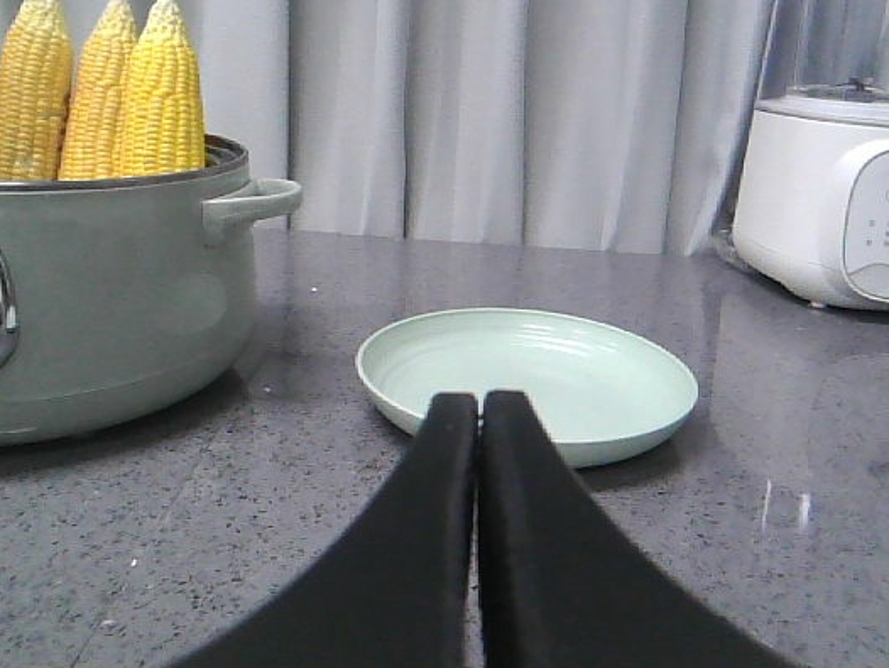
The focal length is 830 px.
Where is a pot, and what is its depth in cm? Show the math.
Position in the image: (98, 296)
Edge pixels: (98, 181), (138, 414)
Span in pixels = √((138 − 98)² + (414 − 181)²) = 236 px
Real span ≈ 11.8 cm
Depth = focal length × real span / span in pixels = 830 × 11.8 / 236 = 41.5 cm
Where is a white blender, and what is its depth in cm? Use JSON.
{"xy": [879, 190], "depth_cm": 67.6}
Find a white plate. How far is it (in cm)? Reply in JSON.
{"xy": [609, 393], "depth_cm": 50.3}
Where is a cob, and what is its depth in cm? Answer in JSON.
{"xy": [31, 88], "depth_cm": 51.3}
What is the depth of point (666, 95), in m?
0.859
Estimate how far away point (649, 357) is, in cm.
52.4
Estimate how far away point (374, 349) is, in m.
0.512
